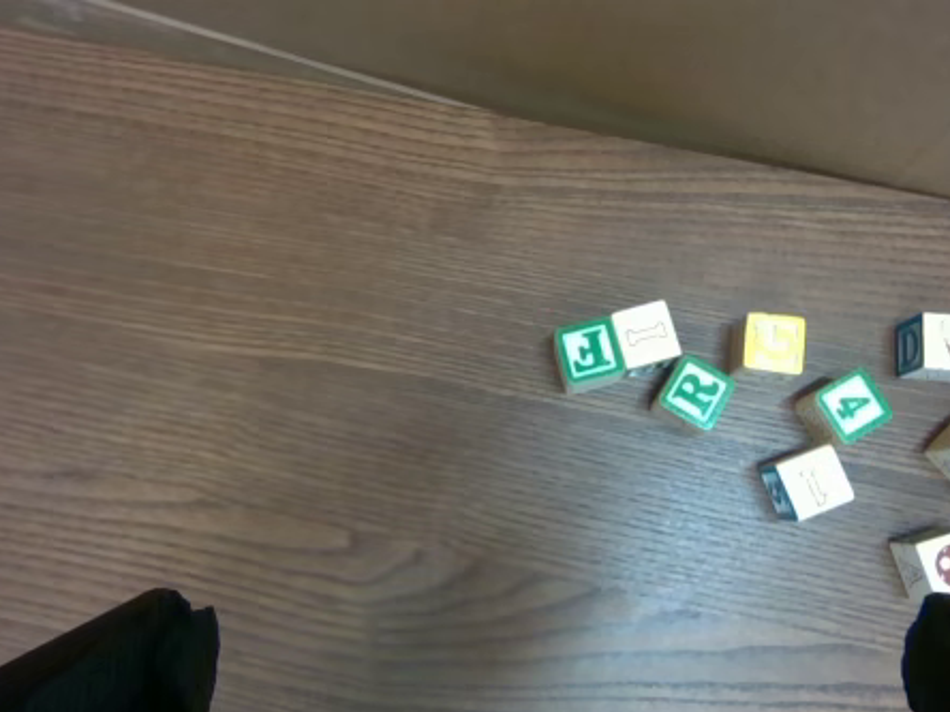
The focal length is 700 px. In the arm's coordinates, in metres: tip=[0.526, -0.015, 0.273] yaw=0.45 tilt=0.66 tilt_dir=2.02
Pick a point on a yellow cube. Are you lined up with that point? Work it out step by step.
Yellow cube: pixel (769, 334)
Going straight down, the gripper lands at: (526, 559)
Error right in the image ≈ 0.123 m
Error up in the image ≈ 0.114 m
Image right, in the arm's axes = (cos(yaw), sin(yaw)) = (cos(0.45), sin(0.45)) = (0.900, 0.435)
Image up, in the arm's axes = (-sin(yaw), cos(yaw)) = (-0.435, 0.900)
Move = error right × image right + error up × image up = 0.123 × (0.900, 0.435) + 0.114 × (-0.435, 0.900) = (0.061, 0.156) m
New position = tip + move = (0.526, -0.015) + (0.061, 0.156) = (0.587, 0.141) m
Distance to move = √(0.061² + 0.156²) = 0.168 m
Lined up (within 0.02 m)? 0.168 ≥ 0.02, so no
